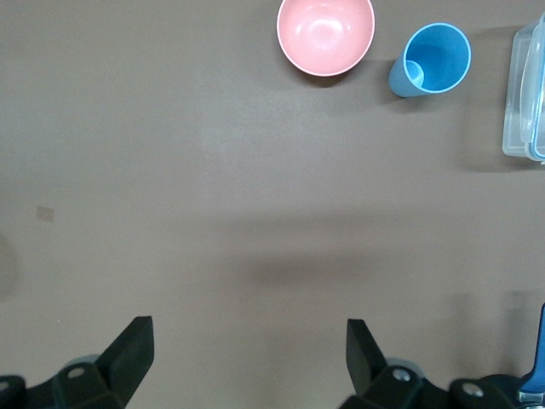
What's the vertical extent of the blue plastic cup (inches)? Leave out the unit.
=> 4.1
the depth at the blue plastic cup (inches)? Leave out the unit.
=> 18.2
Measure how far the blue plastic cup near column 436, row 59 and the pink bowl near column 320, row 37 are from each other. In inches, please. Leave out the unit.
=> 6.7
